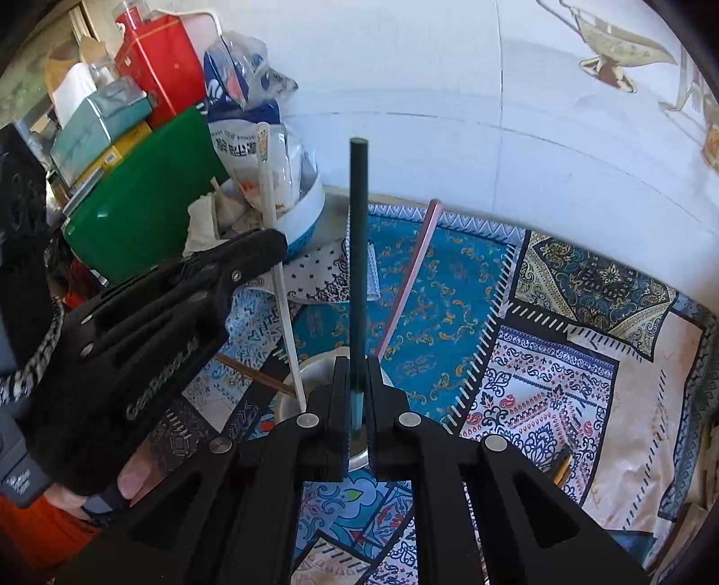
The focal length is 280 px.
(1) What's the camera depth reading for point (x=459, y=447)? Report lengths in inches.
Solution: 2.7 in
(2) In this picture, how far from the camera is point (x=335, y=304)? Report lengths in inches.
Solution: 13.7 in
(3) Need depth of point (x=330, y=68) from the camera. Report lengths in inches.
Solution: 9.2 in
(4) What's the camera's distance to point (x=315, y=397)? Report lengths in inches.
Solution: 3.6 in
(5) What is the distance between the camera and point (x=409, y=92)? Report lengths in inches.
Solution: 8.8 in
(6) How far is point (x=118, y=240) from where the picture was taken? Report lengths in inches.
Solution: 11.5 in
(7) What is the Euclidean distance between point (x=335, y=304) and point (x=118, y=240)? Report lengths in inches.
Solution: 13.3 in
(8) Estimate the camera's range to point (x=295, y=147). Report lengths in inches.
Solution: 10.7 in
